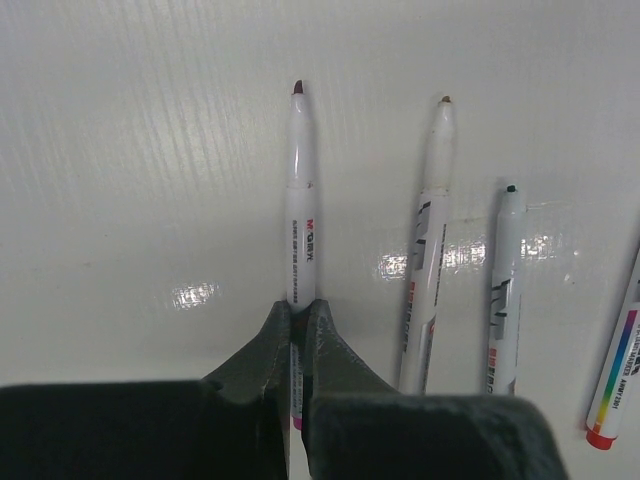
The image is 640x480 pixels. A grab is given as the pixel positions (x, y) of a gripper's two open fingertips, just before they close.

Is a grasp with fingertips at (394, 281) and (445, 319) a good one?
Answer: No

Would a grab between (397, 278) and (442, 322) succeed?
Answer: No

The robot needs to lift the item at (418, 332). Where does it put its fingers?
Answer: [[385, 302], [454, 299]]

